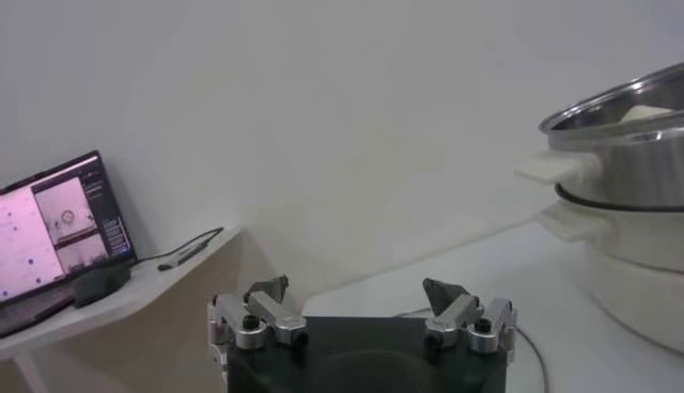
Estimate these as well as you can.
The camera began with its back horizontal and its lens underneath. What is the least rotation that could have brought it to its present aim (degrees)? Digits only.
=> 80
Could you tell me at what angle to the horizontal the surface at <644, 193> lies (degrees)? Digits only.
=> 89
